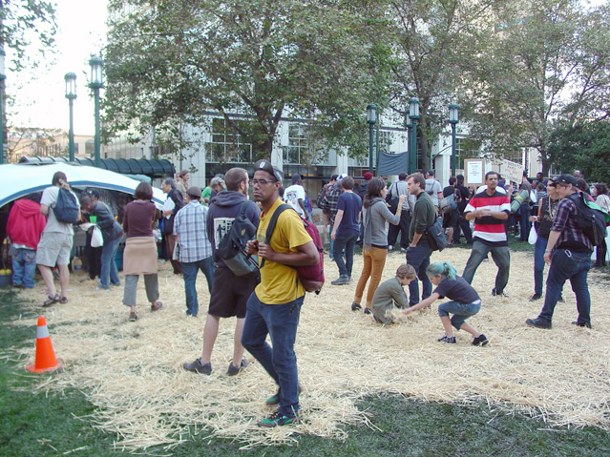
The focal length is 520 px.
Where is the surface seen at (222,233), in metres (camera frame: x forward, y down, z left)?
(5.14, 0.05, 0.81)

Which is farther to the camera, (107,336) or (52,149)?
(52,149)

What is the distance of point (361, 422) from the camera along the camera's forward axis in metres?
4.09

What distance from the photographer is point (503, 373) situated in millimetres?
5073

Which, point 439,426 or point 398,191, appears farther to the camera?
point 398,191

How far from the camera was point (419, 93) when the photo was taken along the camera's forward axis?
1113 inches

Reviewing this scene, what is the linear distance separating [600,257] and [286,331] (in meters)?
10.7

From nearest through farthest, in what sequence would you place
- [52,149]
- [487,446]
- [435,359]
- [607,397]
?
[487,446]
[607,397]
[435,359]
[52,149]

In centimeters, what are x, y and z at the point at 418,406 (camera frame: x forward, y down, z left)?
(439, 150, -95)

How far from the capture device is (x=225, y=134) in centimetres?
2404

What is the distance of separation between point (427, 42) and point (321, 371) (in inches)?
1008

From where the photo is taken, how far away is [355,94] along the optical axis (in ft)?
62.9

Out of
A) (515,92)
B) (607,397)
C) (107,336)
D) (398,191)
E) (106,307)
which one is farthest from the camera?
(515,92)

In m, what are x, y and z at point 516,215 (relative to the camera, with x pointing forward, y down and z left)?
(17.37, -0.44, -7.03)

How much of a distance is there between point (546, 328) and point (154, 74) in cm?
1874

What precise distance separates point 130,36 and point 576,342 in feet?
68.4

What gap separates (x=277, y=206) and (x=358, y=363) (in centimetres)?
235

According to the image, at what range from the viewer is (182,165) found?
112 feet

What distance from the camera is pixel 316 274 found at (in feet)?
12.5

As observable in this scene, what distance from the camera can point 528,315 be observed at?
24.4 feet

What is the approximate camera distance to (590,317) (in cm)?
702

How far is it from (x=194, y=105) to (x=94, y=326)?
51.3ft

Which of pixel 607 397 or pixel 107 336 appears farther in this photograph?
pixel 107 336
